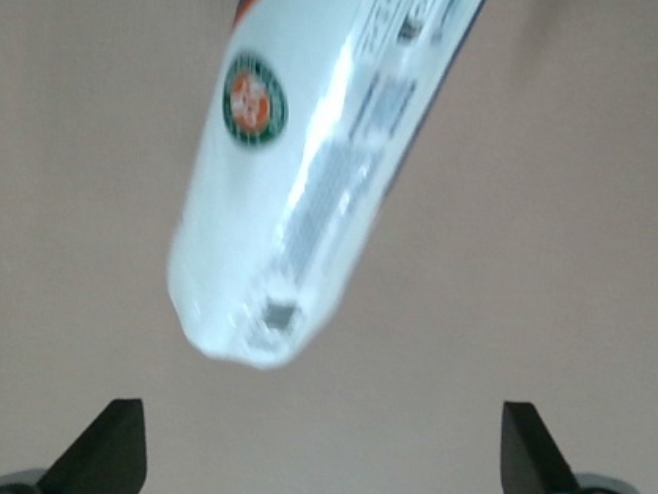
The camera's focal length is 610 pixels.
How far back from the lens is the spot at (205, 264)? Tell me briefly.
Around 9.0 inches.

Determine whether the spot at (33, 90) is positioned at a distance of less than 20 inches from the camera. Reply YES or NO.
YES.

quick q: the spot at (205, 67) under 4 inches from the cam? Reply YES or NO.
NO.

Tell me the distance from the viewpoint to the spot at (150, 305). Answer in a sentence.
I'd estimate 13.2 inches.

Pick the farther one: the spot at (172, 267) or the spot at (269, 447). Answer in a sentence.
The spot at (269, 447) is the farther one.

How far is the spot at (205, 67) to the spot at (172, 267)? Tell me briefly.
Close to 3.3 inches.

Depth to the spot at (175, 433), please. Tell me briefly.
15.9 inches, roughly.

